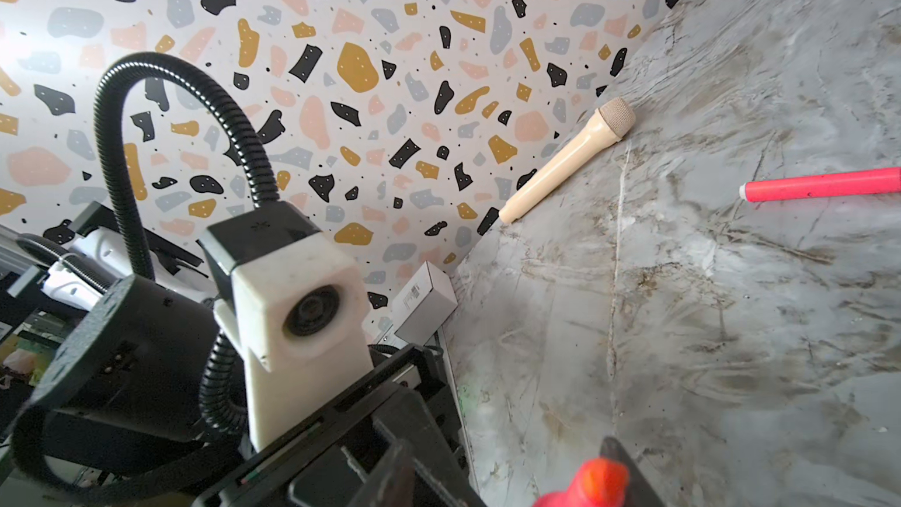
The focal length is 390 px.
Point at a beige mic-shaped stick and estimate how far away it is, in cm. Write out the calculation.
Pixel: (612, 120)
Endpoints: (514, 220), (628, 104)
Apparent size = sqrt((628 - 514)**2 + (220 - 104)**2) = 163 px
Physical size ~ 21.9 cm
Distance = focal length * physical size / apparent size = 390 * 21.9 / 163 = 52.4 cm
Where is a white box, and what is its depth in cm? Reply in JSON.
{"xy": [421, 307], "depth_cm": 58.3}
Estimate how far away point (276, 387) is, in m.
0.140
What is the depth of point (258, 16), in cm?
54.4
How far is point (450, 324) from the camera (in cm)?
58.3
